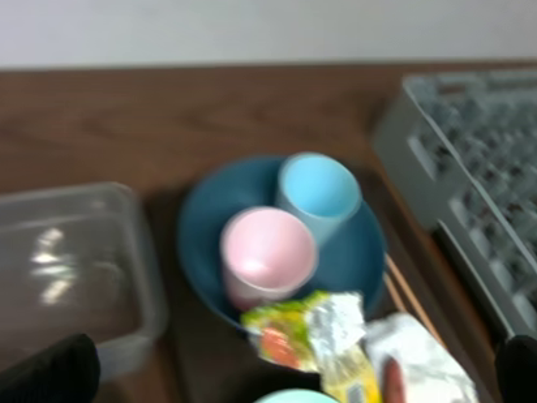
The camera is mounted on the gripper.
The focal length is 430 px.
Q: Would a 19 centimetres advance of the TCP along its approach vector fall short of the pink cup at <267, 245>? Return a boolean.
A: True
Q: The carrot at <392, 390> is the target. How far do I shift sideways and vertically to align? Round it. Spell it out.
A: Right by eight centimetres, then down by twenty-four centimetres.
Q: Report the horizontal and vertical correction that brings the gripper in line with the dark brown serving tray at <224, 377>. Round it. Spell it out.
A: Left by seven centimetres, then down by twenty-two centimetres.
